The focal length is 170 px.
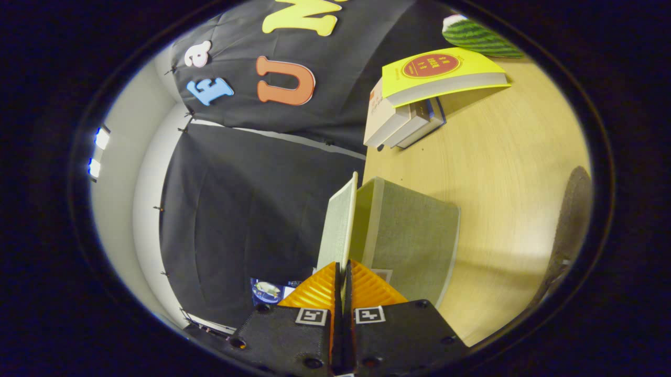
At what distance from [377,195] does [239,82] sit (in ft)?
3.112

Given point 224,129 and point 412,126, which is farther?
point 224,129

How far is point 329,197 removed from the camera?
1.009 meters

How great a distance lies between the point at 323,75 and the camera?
51.6 centimetres

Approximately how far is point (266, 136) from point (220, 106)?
0.430 metres

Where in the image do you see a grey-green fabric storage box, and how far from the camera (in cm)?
(414, 235), 19.6 cm

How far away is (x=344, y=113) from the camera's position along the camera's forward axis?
73.2cm

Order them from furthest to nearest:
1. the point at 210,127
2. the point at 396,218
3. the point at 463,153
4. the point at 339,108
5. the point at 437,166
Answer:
the point at 210,127, the point at 339,108, the point at 437,166, the point at 463,153, the point at 396,218

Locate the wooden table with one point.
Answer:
(504, 157)

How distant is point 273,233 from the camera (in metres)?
0.967

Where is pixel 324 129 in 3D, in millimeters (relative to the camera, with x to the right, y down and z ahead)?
(-97, -428, 894)

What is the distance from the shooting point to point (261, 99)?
0.697 metres

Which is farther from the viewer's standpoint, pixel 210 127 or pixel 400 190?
pixel 210 127

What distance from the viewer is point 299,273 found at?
0.990m

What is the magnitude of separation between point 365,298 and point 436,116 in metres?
0.389

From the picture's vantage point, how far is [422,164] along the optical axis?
0.371m

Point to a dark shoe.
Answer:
[569,230]

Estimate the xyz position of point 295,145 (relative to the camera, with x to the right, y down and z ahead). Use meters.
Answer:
(-0.277, -0.346, 0.965)

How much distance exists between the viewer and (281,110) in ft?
2.535

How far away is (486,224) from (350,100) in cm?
71.3
